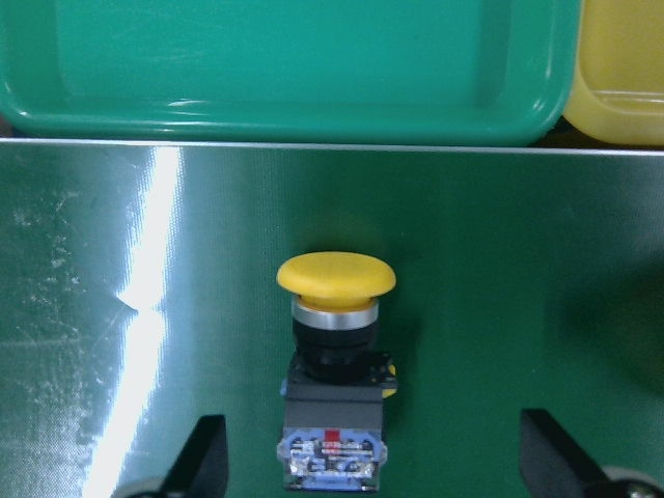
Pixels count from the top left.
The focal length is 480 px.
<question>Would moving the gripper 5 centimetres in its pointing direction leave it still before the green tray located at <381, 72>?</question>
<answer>yep</answer>
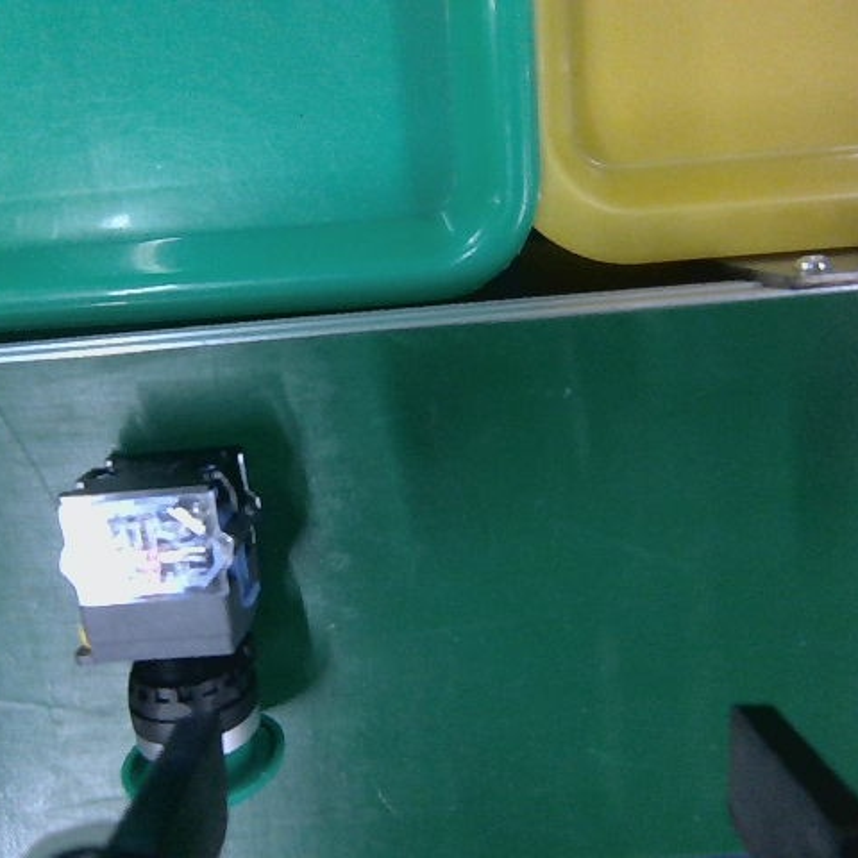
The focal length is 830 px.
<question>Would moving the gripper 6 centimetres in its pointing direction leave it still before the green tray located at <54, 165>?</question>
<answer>yep</answer>
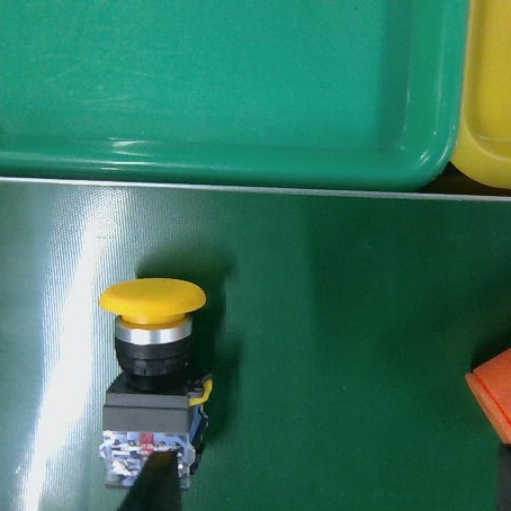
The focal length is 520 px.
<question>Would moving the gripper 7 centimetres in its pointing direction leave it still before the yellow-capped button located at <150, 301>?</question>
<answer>nope</answer>
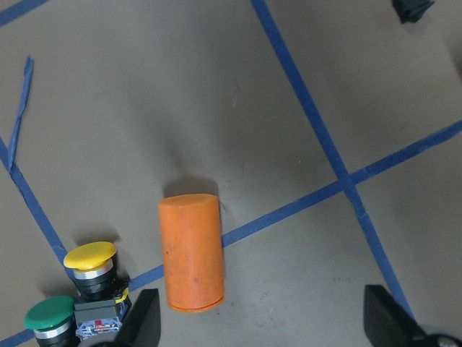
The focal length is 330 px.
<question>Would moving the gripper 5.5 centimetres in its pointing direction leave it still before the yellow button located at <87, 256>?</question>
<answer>yep</answer>
